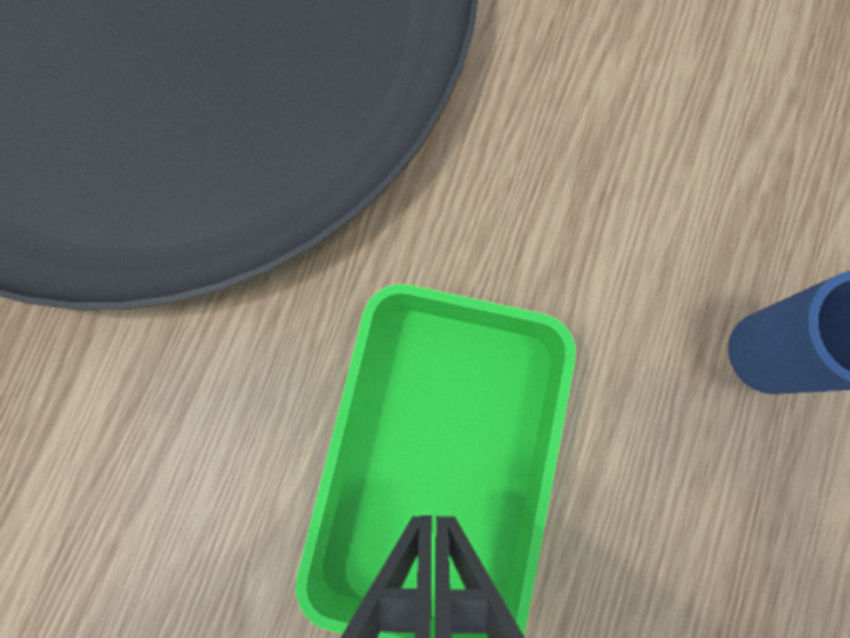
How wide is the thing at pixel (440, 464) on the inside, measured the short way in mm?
58
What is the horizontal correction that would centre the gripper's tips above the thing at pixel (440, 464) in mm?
12
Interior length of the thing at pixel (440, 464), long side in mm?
93
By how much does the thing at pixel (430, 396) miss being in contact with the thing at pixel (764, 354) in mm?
56
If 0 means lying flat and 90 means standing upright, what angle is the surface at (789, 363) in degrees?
88
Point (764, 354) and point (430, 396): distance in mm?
102
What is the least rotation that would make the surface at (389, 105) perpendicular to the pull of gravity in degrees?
15
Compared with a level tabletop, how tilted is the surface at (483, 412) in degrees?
0
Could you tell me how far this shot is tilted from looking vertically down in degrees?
11
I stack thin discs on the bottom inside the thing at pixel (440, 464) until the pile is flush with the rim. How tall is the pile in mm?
24
